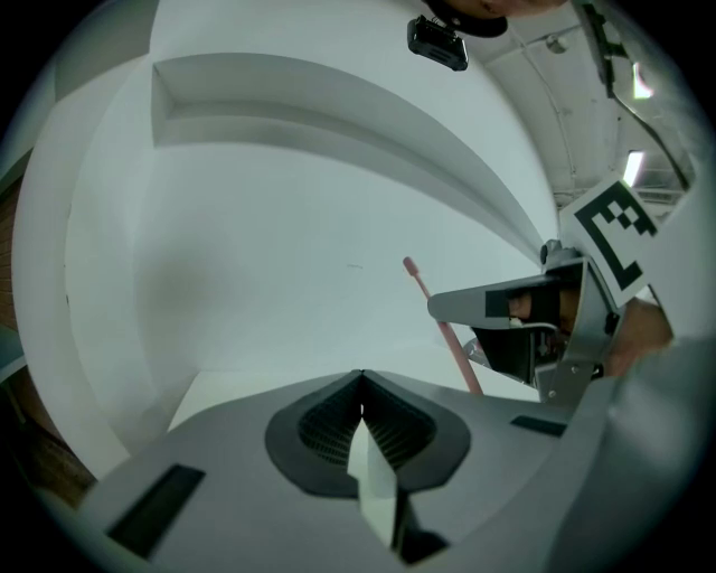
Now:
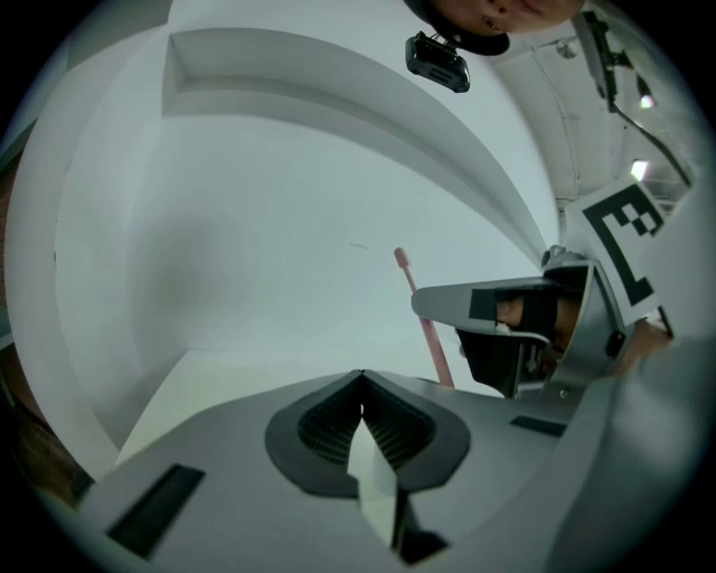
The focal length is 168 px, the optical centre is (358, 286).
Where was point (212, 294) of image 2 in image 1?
[217, 321]
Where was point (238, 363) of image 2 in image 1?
[247, 382]
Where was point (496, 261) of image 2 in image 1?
[493, 264]
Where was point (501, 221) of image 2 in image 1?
[498, 224]
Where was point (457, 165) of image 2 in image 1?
[450, 173]
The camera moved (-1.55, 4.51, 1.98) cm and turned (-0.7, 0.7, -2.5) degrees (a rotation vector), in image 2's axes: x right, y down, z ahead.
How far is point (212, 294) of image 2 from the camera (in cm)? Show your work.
In image 1: (217, 321)
Lens distortion: too large to triangulate
Depth by eye ≈ 30.2 cm
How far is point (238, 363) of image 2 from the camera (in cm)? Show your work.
In image 1: (247, 382)
Lens distortion: too large to triangulate
Depth by eye ≈ 30.5 cm
